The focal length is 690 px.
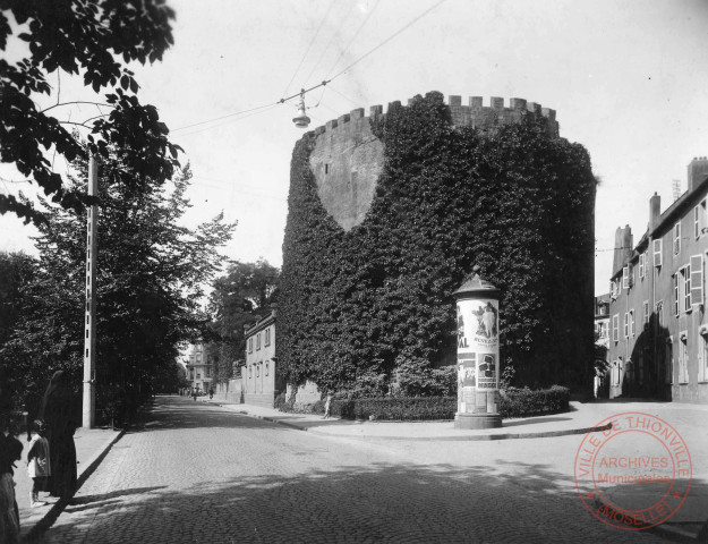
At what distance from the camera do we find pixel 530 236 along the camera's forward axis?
2612 cm

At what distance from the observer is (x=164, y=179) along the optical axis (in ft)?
23.5

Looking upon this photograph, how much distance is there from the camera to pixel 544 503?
319 inches

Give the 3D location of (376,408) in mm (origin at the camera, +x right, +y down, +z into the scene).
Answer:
(784, 4724, 23734)

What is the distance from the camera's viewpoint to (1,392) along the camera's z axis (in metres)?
6.28

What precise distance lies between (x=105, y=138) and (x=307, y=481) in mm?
5532

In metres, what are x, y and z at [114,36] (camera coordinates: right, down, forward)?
(-2.06, -2.03, 5.92)

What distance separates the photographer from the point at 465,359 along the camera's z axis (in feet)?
63.2

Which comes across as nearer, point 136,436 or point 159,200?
point 136,436

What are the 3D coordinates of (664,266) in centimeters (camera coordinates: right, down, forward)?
(1496, -25, 3306)

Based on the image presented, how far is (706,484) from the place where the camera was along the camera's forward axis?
8.83 meters

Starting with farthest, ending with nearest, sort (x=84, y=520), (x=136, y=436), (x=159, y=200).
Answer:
(x=159, y=200) > (x=136, y=436) > (x=84, y=520)

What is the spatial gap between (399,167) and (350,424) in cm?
1064

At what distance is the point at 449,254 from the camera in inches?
1037

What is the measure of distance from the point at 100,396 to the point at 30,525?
15008mm

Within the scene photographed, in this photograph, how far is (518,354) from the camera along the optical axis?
2584 centimetres

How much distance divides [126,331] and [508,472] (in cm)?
1470

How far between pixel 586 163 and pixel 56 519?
83.2 feet

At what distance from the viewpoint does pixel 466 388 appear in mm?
18984

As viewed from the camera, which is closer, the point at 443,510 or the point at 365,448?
the point at 443,510

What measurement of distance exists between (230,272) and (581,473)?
64778 mm

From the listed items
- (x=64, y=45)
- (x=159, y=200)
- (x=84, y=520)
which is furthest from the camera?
(x=159, y=200)

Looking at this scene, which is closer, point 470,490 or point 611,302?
point 470,490
